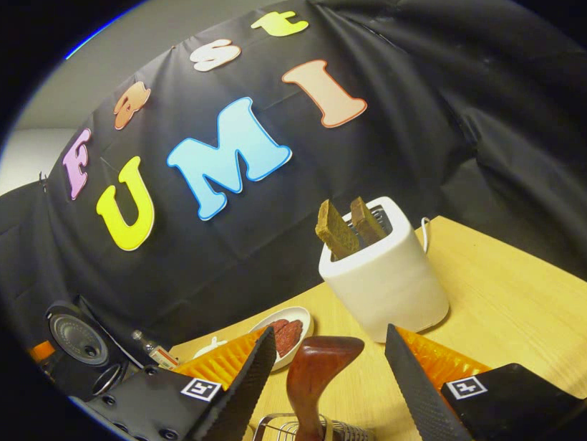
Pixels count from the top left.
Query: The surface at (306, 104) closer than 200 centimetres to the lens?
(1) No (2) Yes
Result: (2) Yes
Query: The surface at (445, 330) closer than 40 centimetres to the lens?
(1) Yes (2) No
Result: (1) Yes
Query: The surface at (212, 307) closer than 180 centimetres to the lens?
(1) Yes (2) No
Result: (1) Yes
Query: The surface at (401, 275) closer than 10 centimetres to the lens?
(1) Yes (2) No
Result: (2) No
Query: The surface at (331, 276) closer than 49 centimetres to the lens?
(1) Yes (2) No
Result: (1) Yes
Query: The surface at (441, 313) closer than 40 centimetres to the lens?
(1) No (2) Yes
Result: (2) Yes
